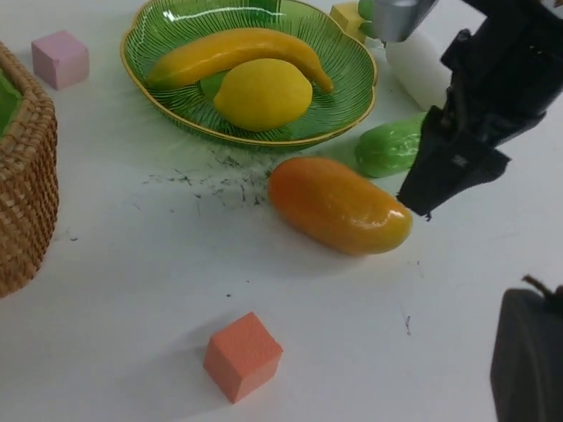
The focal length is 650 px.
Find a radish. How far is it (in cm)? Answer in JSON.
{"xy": [420, 65], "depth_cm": 67.0}
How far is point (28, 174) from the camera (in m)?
0.385
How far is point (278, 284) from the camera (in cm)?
50.1
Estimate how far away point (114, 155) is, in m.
0.552
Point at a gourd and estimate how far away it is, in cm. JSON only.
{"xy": [391, 145], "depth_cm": 58.4}
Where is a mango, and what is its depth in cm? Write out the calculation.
Position in the image: (339, 206)
Edge pixels: (272, 170), (402, 243)
Span in pixels = sqrt((402 - 272)^2 + (243 - 170)^2) = 149 px
Physical span: about 11.8 cm
Depth = focal length * physical span / span in pixels = 650 * 11.8 / 149 = 51.5 cm
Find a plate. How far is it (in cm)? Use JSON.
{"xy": [164, 26], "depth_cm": 66.2}
